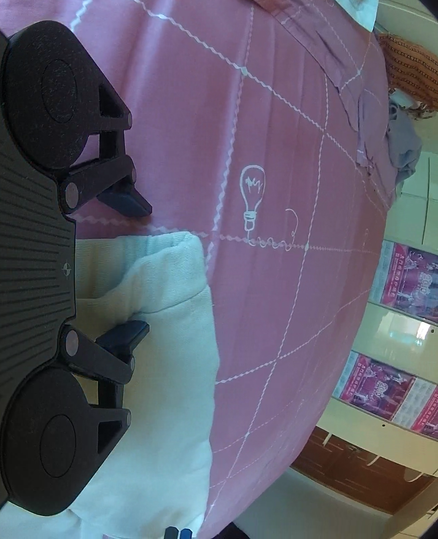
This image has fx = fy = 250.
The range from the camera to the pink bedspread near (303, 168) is 21.7 centimetres.
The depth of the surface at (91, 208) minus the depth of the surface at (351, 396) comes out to -125.8 centimetres.
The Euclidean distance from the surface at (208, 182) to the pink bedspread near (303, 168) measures 12.0 centimetres.
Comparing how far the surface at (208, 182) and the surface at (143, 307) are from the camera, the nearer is the surface at (143, 307).
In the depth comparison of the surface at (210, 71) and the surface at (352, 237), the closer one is the surface at (210, 71).
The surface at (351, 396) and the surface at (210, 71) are 188.6 centimetres apart.
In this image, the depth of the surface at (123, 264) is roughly 12.3 centimetres.
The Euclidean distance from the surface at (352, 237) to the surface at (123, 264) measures 40.1 centimetres.
